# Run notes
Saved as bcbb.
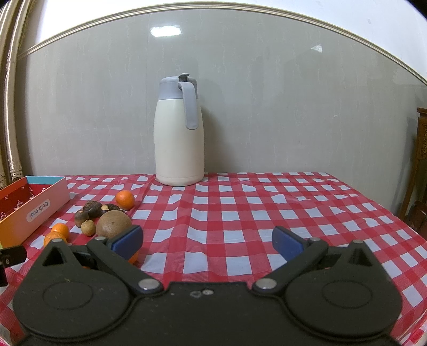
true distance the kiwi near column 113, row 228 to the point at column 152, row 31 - 0.571 m
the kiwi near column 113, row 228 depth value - 0.249 m
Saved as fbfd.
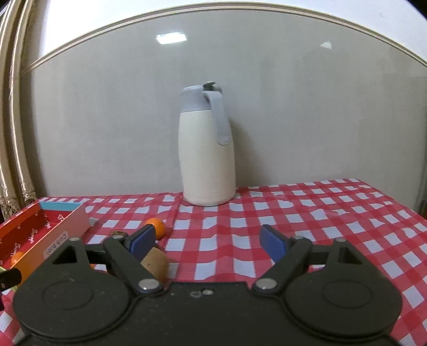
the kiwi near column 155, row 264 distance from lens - 0.221 m
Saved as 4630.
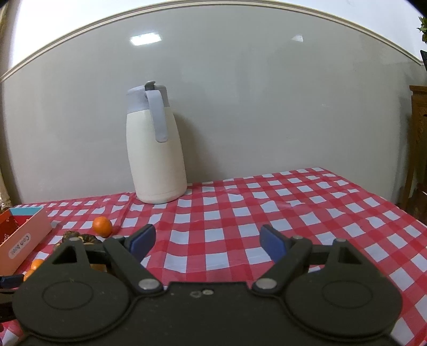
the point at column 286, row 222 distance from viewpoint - 0.317 m
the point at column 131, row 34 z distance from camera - 0.427 m
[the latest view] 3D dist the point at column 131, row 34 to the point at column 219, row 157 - 0.457 m
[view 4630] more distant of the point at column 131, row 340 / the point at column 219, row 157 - the point at column 219, row 157
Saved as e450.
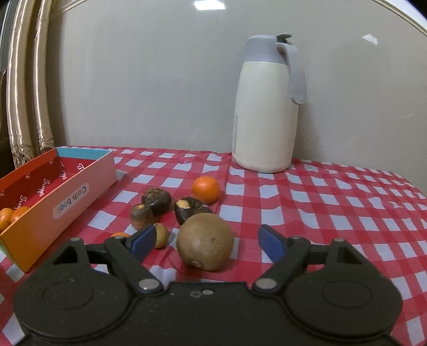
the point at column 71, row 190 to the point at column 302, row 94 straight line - 0.361 m
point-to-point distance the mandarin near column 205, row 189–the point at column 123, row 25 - 0.530 m
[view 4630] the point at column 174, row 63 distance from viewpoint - 0.467 m
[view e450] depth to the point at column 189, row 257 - 0.165 m
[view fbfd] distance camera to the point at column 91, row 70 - 0.481 m
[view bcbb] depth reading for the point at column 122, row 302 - 0.045 m
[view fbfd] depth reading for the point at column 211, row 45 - 0.454 m
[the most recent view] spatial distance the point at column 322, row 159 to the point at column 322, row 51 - 0.285 m
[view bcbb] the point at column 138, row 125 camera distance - 0.567 m
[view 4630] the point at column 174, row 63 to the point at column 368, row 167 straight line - 0.785 m
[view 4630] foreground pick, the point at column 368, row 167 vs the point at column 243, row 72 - the point at column 243, row 72
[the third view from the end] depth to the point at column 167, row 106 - 0.514 m
